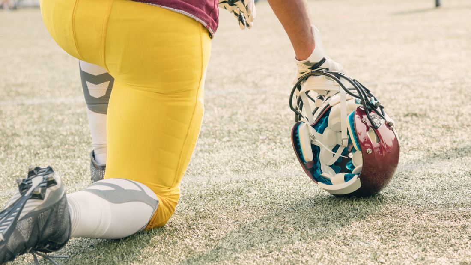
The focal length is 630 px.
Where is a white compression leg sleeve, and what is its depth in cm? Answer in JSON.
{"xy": [96, 105], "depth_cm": 165.9}
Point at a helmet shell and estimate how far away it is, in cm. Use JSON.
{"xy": [370, 151], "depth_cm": 149.6}
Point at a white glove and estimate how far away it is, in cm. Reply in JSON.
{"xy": [318, 80], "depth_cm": 159.3}
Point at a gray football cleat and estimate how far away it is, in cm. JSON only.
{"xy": [96, 168], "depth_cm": 167.3}
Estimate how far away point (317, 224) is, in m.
1.510
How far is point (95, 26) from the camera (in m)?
1.360
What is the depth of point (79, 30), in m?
1.371
